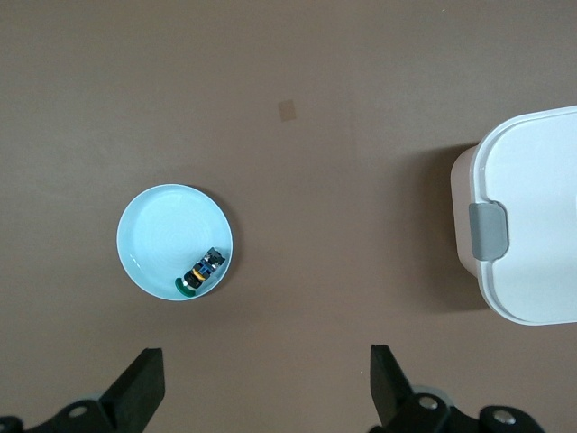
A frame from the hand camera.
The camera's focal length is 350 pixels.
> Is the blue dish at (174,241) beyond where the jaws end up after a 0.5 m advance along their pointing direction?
no
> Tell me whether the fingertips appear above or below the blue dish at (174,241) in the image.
below
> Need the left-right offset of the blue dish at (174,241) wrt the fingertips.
0.177 m left
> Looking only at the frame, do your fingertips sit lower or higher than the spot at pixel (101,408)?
higher
